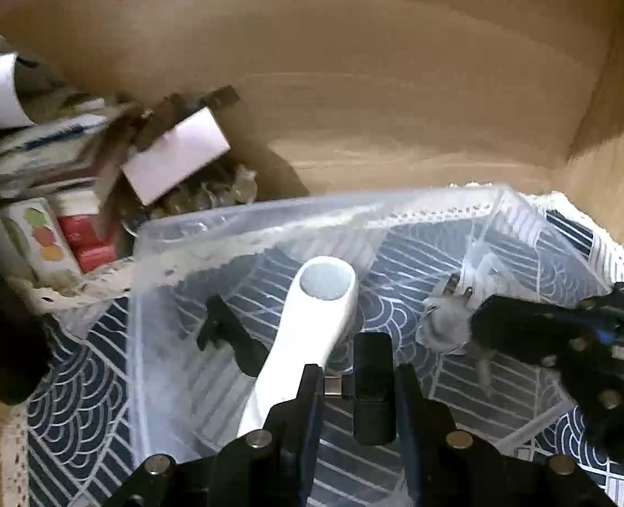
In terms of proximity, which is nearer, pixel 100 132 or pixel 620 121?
pixel 100 132

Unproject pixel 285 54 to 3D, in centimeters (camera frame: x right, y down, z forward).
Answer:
(-2.6, -16.3, 24.5)

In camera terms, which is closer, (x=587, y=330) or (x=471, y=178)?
(x=587, y=330)

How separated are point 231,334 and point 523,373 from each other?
194mm

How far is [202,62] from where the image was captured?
0.233 m

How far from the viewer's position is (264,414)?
0.144 metres

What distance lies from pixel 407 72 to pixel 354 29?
0.066m

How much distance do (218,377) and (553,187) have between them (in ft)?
1.562

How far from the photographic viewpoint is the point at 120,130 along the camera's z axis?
191mm

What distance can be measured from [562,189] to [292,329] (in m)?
0.434

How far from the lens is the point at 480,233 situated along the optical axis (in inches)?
10.45

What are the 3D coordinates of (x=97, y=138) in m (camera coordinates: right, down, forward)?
(-0.127, -0.069, 0.163)

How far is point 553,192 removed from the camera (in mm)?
376

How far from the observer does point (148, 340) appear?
0.125 meters

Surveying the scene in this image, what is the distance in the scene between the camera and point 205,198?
0.229 m

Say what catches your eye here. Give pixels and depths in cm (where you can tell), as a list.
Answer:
- clear bagged plug (457, 314)
- black USB adapter (373, 387): 11.1 cm
- clear bin (227, 231)

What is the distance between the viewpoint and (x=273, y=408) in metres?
0.092

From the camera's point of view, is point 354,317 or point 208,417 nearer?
point 208,417
